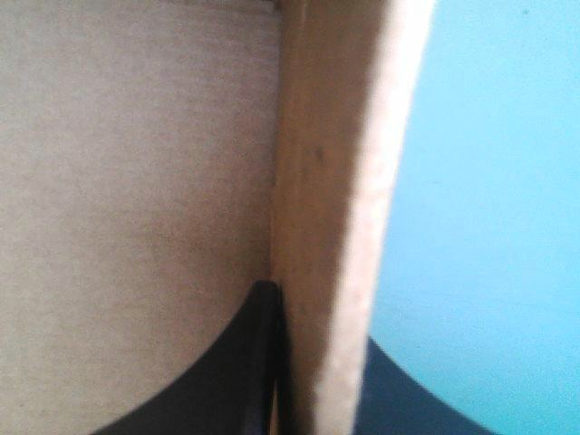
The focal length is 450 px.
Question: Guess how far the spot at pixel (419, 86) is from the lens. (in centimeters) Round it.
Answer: approx. 16 centimeters

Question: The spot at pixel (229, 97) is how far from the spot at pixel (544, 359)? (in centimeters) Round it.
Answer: approx. 16 centimeters

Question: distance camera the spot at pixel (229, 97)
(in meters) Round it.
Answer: approx. 0.15 meters

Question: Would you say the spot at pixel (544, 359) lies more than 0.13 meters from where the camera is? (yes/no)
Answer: yes

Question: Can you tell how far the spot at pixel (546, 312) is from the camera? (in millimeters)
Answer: approx. 180 millimeters

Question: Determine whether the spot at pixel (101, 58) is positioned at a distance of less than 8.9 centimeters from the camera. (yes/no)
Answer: no

